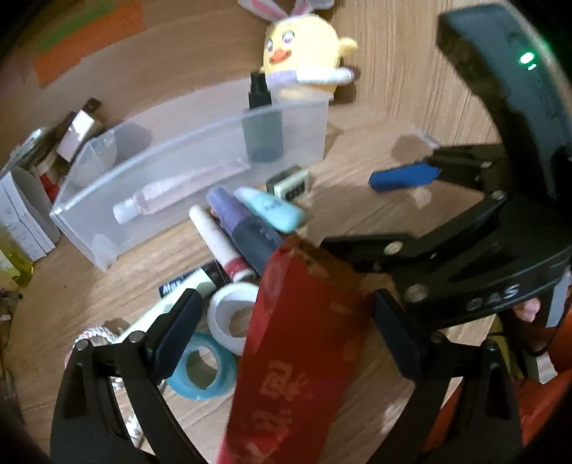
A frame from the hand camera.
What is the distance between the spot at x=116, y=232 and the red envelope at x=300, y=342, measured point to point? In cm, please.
16.3 cm.
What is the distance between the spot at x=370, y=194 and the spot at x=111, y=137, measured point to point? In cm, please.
31.1 cm.
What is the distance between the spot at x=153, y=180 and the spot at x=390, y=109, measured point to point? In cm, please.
36.8 cm.
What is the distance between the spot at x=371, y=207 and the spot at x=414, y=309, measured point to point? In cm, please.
13.1 cm.
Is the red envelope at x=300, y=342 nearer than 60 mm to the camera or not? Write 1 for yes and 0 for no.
0
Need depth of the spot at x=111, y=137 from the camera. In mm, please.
195 mm.
